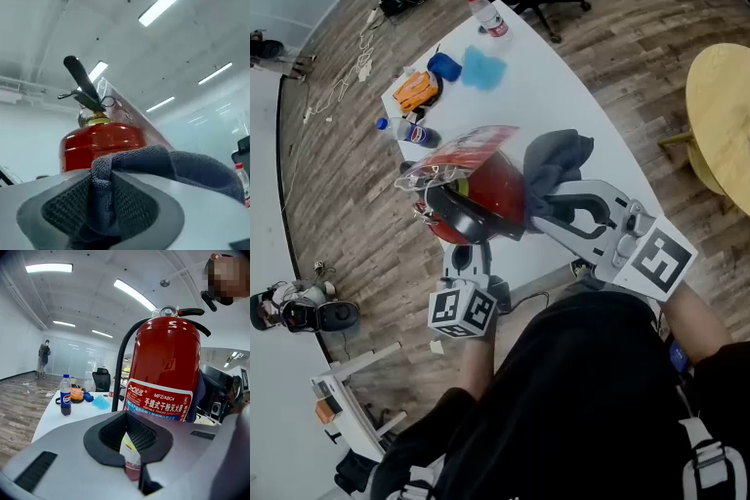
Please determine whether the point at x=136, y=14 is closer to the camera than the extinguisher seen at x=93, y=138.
nope
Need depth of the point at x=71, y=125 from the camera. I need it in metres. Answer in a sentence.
The depth of the point at x=71, y=125 is 3.75 m.
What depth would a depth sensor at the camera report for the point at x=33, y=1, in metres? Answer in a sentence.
In this image, the depth of the point at x=33, y=1 is roughly 1.07 m.
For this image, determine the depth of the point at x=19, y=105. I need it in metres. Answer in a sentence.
In camera coordinates, the point at x=19, y=105 has a depth of 2.69 m.
